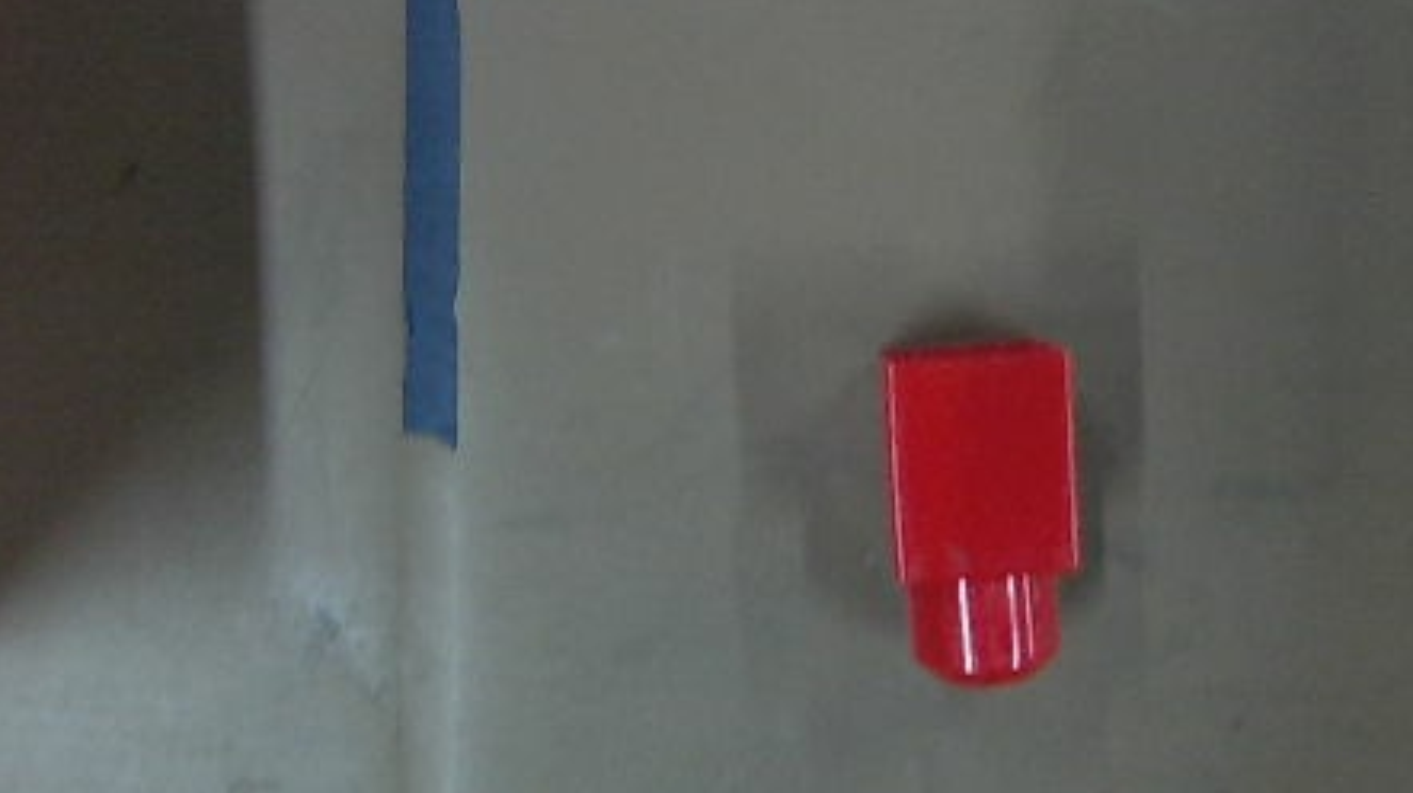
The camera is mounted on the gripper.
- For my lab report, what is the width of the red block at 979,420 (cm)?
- Approximately 3.0 centimeters.
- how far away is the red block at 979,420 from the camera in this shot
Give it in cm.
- It's about 24.3 centimeters away.
